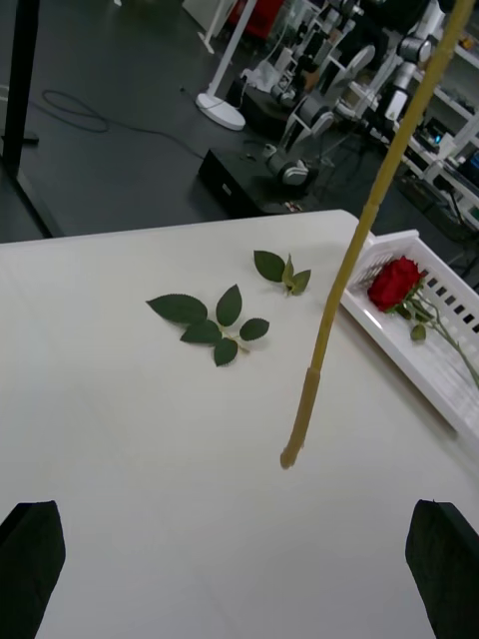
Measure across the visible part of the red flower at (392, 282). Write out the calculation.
Physical size ≈ 6.4 cm
Edges: (380, 272), (406, 294)
Size in the image = √((406 − 380)² + (294 − 272)²) = 34 px
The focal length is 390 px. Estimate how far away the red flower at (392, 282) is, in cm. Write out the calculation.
Depth = focal length × physical size / size in the image = 390 × 6.4 / 34 = 73.4 cm
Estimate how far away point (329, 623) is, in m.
0.339
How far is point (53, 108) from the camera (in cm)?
217.2
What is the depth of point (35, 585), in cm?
9.0
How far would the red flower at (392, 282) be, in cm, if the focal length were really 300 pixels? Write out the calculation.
Depth = focal length × physical size / size in the image = 300 × 6.4 / 34 = 56.5 cm
